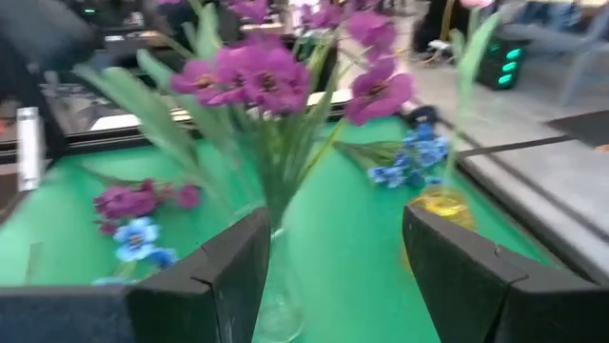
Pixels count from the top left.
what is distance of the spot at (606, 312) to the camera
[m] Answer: Roughly 0.041 m.
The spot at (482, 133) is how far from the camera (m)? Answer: About 2.271 m.
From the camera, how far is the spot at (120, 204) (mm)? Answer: 402 mm or so.
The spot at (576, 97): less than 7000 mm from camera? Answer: yes
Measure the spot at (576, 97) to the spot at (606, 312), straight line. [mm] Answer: 3688 mm
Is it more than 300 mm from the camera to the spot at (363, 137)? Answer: yes
